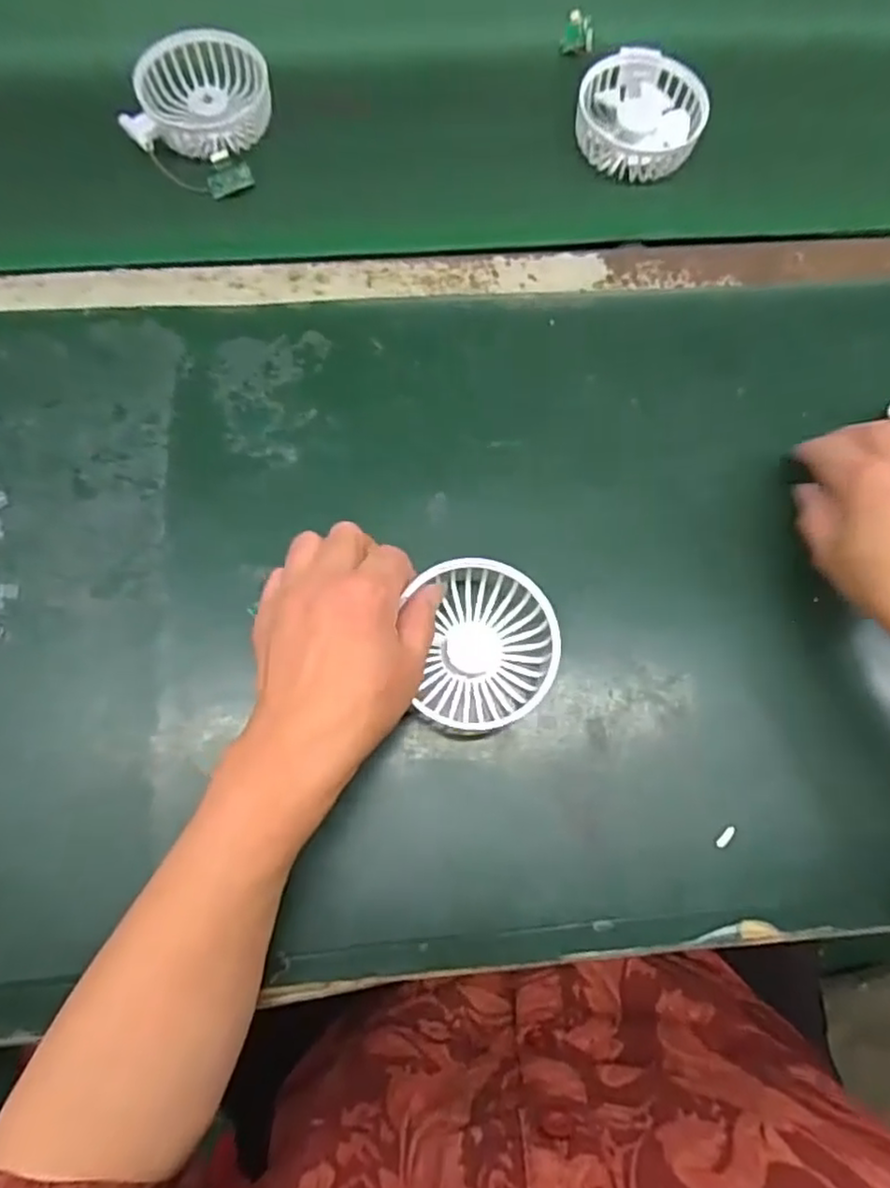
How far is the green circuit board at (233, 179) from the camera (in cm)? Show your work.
Opposite edges: (207, 187), (252, 171)
Real size ≈ 3.3 cm
Apparent size = √((252 - 207)² + (187 - 171)²) = 48 px
Focal length ≈ 680 px
Depth = focal length × real size / apparent size = 680 × 3.3 / 48 = 46.8 cm
